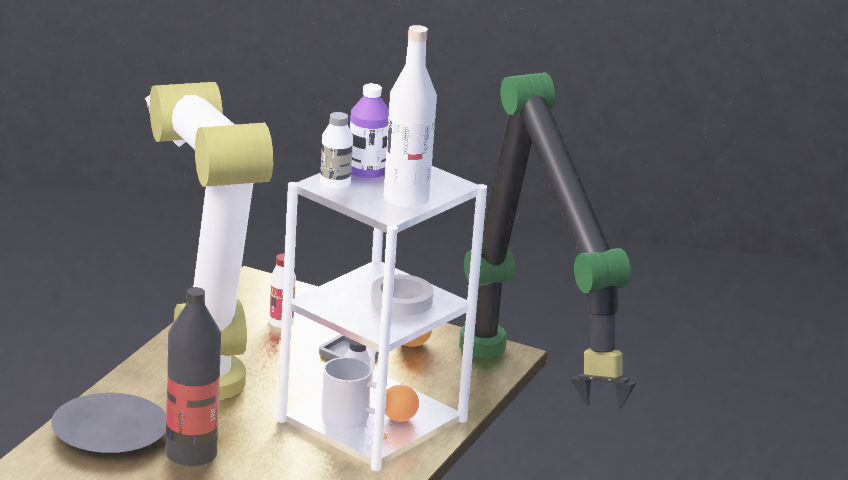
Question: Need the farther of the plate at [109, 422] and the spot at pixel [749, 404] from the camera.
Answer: The spot at pixel [749, 404]

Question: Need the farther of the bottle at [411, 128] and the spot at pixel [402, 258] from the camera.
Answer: The spot at pixel [402, 258]

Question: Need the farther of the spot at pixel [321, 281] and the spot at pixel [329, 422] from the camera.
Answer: The spot at pixel [321, 281]

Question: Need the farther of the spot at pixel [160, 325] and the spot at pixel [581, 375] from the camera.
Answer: The spot at pixel [160, 325]

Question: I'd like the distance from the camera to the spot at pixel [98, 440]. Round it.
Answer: Around 4.2 m

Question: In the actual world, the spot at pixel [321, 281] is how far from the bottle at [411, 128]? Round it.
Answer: Around 2.8 m

